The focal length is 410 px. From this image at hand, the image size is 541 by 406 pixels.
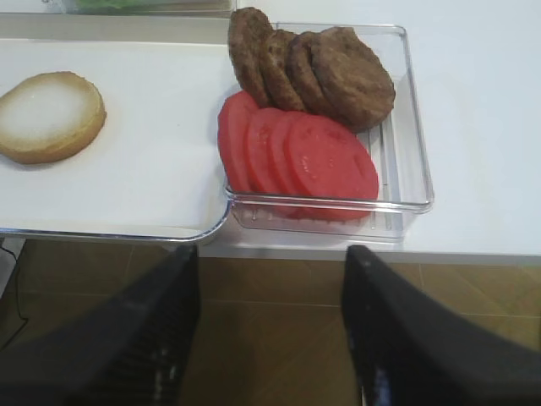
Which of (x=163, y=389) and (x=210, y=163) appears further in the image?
(x=210, y=163)

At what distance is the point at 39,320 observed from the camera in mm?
1103

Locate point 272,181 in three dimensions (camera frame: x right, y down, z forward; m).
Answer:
(0.000, -0.006, 0.273)

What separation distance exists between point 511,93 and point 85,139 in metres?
0.375

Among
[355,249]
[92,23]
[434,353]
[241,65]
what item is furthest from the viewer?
[92,23]

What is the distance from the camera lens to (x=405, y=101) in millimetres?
358

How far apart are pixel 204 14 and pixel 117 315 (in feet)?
1.343

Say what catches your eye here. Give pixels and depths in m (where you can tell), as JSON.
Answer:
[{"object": "clear tub", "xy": [410, 181]}, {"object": "meat patties", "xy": [313, 71], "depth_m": 0.311}, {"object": "tray", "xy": [111, 231]}, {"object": "counter", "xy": [473, 111], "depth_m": 0.366}]

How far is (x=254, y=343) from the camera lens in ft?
3.516

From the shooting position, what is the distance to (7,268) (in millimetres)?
1151

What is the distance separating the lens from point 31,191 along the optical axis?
0.320m

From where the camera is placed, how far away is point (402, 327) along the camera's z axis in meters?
0.074

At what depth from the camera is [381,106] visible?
329 mm

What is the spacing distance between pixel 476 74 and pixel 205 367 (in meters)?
0.927

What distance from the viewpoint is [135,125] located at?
360 millimetres

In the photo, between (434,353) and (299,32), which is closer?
(434,353)

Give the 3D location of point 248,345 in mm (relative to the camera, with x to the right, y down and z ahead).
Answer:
(-62, 400, 1069)

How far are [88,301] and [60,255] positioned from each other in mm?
179
